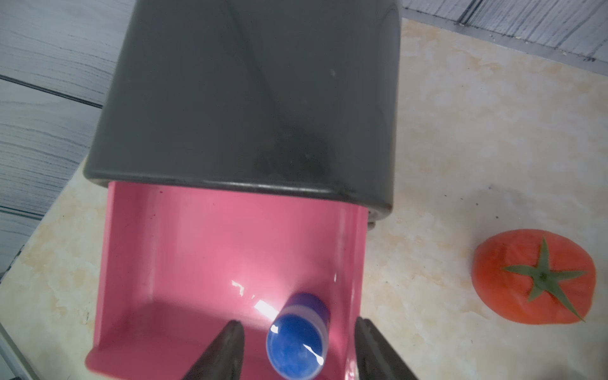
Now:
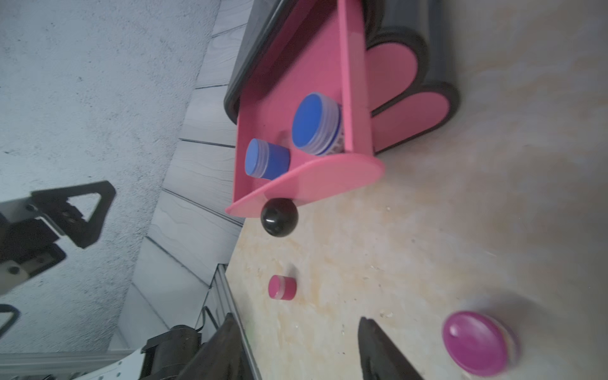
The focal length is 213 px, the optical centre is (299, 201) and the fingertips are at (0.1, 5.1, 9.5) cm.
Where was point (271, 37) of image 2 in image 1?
[234, 191]
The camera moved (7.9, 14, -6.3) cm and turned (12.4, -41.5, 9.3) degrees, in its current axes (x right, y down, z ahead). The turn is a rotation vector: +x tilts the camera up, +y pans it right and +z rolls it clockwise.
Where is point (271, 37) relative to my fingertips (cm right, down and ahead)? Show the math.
Same point in image 1: (234, 191)
Lens distortion: small
Corrected for the turn = (234, 191) rotated by (-12.4, 41.5, -9.3) degrees = (400, 238)
Disparity in y = 238 - 37 = 201 px
Pixels from centre = 238 - 201 = 37 px
Depth = (focal length × move down - pixels from centre × move ahead) / disparity = (213 × 14 - 37 × (-6.3)) / 201 = (2982 - (-233.1)) / 201 = 3215.1 / 201 = 16.0 cm
Right of the camera ≈ -2.1 cm
Down from the camera ≈ -11.5 cm
Offset = (right, down, depth) - fingertips = (-2.1, -11.5, 16.0) - (0.1, 5.1, 9.5) = (-2.2, -16.6, 6.5) cm
Is that point where the fingertips would close? no
